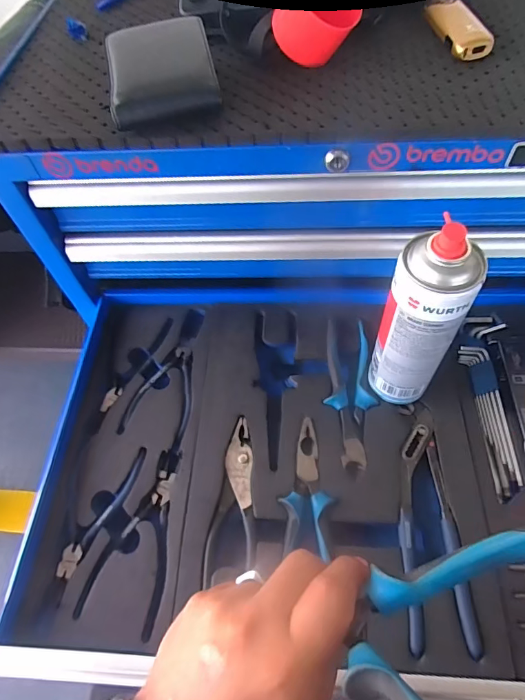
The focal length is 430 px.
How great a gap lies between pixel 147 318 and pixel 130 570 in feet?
0.944

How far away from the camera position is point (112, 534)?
16.97 inches

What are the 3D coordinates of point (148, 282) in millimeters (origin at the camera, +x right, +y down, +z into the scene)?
(-165, -97, 620)

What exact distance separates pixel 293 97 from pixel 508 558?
37.5 cm

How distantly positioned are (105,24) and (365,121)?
1.128 ft

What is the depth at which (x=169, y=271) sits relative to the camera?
619 millimetres

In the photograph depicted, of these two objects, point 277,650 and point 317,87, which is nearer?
point 277,650

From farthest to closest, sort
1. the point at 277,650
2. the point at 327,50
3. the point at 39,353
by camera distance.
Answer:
the point at 39,353 → the point at 327,50 → the point at 277,650

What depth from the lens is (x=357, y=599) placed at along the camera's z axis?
0.692ft

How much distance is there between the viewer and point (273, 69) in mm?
401

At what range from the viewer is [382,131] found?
1.149 ft

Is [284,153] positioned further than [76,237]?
No

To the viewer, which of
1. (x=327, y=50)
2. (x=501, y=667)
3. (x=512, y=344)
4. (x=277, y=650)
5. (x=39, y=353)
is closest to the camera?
(x=277, y=650)

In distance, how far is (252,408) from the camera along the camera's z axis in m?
0.482

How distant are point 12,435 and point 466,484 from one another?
1352 millimetres

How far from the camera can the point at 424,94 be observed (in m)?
0.368

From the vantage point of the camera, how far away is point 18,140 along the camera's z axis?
14.33 inches

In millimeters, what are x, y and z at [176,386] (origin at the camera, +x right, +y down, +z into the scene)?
(-102, 44, 507)

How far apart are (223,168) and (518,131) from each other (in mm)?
242

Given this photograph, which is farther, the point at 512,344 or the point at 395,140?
the point at 512,344

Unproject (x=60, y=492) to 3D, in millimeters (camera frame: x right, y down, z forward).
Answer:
(-216, 152, 458)

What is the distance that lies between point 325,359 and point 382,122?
10.15 inches

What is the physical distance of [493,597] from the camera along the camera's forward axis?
37.2 centimetres
